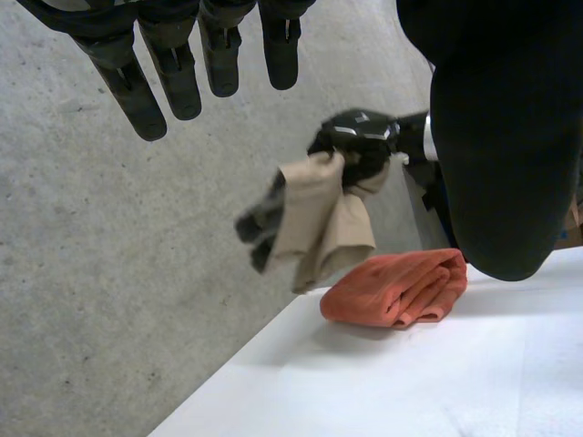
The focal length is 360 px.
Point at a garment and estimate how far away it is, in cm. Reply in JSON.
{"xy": [393, 290], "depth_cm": 55.4}
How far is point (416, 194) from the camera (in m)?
1.748
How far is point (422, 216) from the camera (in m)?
1.737
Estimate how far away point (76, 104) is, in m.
0.640
